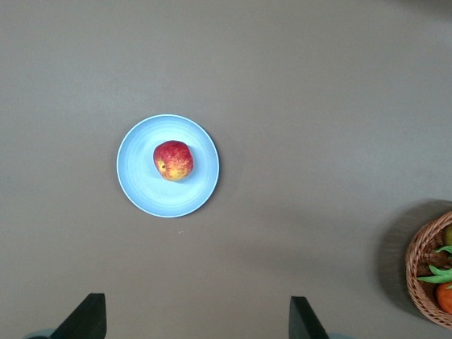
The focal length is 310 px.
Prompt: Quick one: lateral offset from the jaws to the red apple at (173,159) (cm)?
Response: About 6.8cm left.

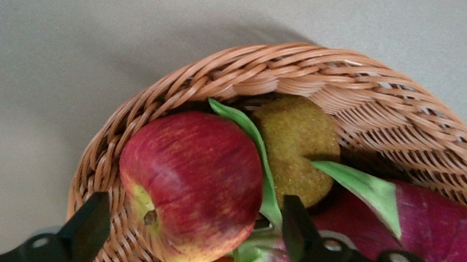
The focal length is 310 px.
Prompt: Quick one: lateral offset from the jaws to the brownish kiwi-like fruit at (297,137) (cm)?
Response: About 5.5cm right.

